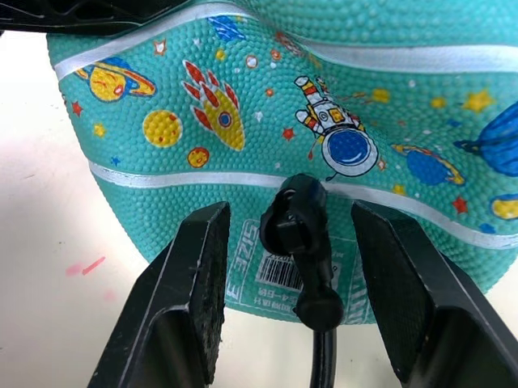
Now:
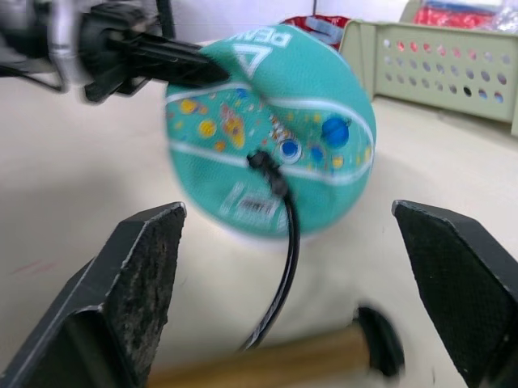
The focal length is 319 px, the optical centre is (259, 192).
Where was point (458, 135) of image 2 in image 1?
out of view
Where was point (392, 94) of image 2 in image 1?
out of view
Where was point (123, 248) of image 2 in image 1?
on the gripper
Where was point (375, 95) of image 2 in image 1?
out of view
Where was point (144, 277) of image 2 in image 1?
on the gripper
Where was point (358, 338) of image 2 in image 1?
out of view
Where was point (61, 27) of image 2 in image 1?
out of view
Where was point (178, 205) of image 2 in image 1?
on the gripper
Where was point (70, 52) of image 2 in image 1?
out of view
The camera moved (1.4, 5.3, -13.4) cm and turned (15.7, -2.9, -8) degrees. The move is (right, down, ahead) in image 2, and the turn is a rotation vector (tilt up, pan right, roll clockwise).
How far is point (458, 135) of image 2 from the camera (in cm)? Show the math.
In image 1: out of view, so can't triangulate
Depth ≈ 41.8 cm
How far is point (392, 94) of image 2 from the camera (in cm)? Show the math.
In image 1: out of view, so can't triangulate
Depth ≈ 48.0 cm
